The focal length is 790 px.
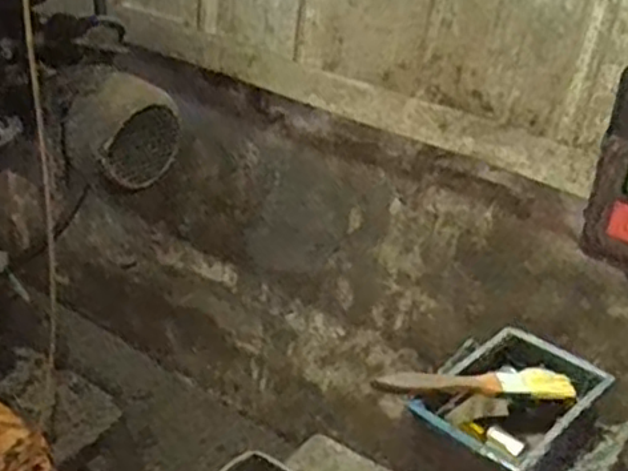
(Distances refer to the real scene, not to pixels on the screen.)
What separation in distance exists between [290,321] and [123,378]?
0.609 meters

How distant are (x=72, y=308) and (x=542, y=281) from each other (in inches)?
51.85

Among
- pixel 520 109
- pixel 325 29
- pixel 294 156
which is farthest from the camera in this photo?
pixel 294 156

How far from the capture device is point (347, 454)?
1.160m

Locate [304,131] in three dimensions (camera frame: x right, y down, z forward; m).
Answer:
(-0.021, -0.206, 1.569)

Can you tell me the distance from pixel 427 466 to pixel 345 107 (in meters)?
0.829

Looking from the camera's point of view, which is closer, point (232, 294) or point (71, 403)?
point (71, 403)

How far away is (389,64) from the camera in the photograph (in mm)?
1391

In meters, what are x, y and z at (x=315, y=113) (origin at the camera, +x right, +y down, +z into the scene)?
(0.003, -0.233, 1.524)

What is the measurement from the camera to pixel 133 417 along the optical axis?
6.446ft

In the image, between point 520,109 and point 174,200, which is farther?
point 174,200

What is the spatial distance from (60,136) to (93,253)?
1.068 metres

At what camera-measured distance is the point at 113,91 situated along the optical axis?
3.857 ft

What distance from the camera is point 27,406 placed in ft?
4.605

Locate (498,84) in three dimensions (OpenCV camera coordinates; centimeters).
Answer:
(29.0, -23.9, 128.7)

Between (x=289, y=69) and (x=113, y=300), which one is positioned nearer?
(x=289, y=69)

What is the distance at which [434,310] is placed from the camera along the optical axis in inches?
62.17

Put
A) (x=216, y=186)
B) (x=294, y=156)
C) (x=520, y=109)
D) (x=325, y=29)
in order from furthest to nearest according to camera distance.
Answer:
1. (x=216, y=186)
2. (x=294, y=156)
3. (x=325, y=29)
4. (x=520, y=109)

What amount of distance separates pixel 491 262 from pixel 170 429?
0.963 metres

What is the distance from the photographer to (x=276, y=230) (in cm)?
179.0

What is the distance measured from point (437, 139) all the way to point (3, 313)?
2.627ft

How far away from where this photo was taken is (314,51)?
1469 millimetres

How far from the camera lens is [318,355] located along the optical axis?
5.926 feet
